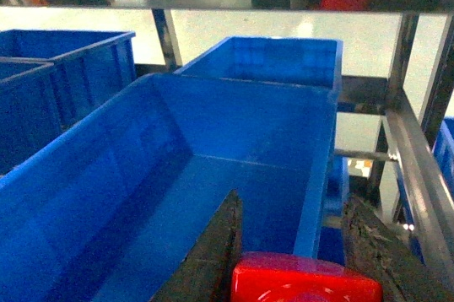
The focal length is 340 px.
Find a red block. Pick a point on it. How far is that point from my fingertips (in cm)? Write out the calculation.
Where the fingertips would meet: pixel (291, 202), depth ~ 10.1 cm
Red block: pixel (305, 287), depth ~ 7.1 cm
Forward = object depth - fingertip depth = 7.1 - 10.1 = -3.0 cm
Right of the fingertips ~ 0.0 cm
Down from the fingertips ~ 1.1 cm
Total distance = sqrt(forward**2 + right**2 + down**2) = sqrt((-3.0)**2 + 0.0**2 + 1.1**2) = 3.2 cm
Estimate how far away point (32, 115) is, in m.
0.703
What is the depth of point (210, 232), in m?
0.077
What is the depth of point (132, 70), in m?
1.083
